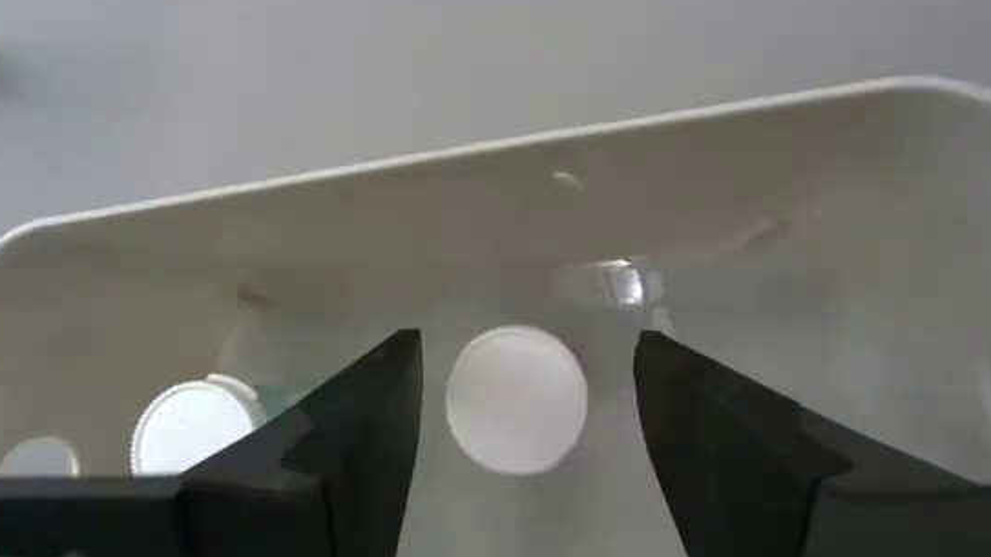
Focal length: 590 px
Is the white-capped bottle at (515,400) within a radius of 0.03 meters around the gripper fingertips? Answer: yes
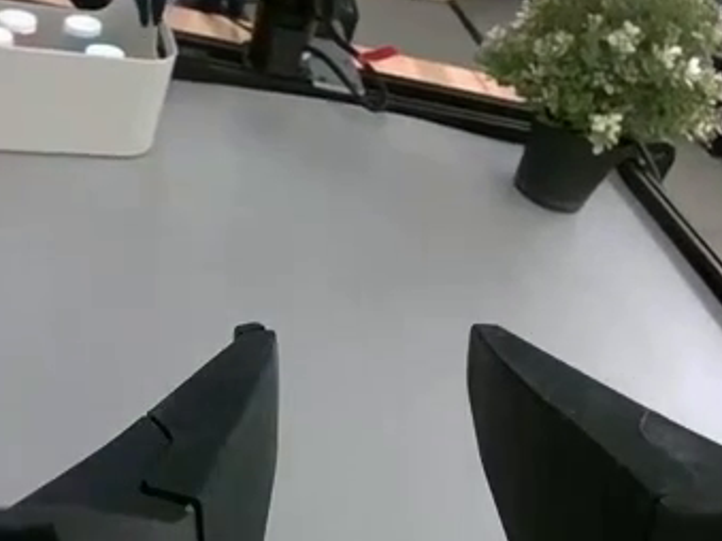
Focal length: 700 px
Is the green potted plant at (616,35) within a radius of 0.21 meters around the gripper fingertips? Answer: no
